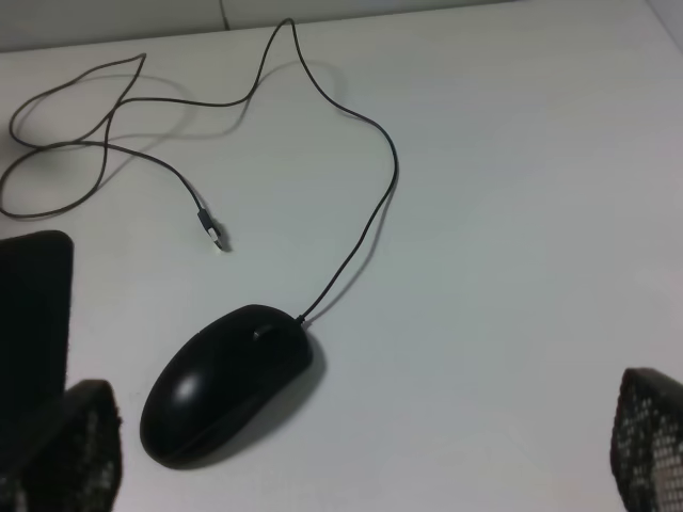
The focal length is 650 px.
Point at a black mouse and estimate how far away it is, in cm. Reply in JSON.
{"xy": [242, 357], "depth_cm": 37.7}
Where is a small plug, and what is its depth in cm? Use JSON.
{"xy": [203, 213], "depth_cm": 48.0}
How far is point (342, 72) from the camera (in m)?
0.604
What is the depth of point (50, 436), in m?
0.103
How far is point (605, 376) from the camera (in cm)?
40.2
